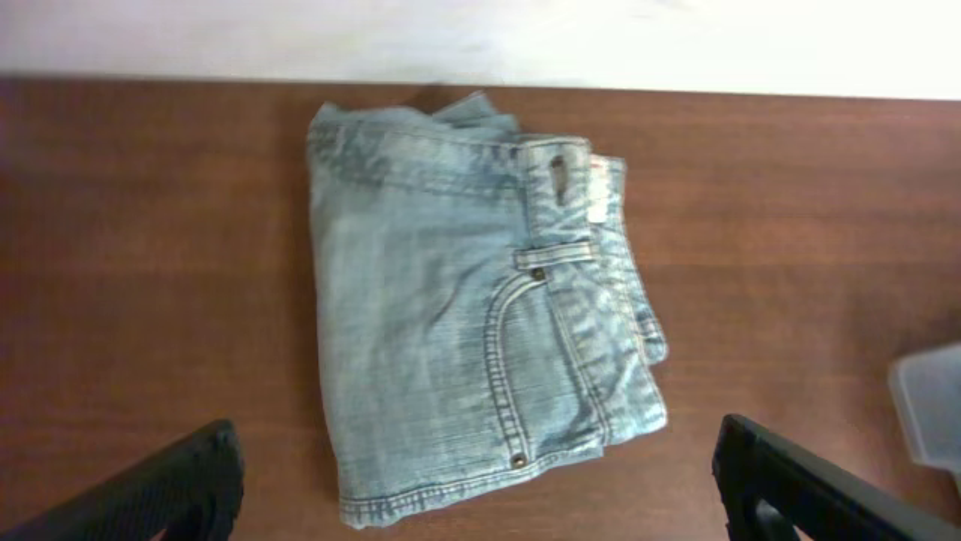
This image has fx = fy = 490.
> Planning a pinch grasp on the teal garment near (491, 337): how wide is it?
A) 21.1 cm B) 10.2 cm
A)
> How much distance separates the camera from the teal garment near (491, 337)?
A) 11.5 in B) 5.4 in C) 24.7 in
A)
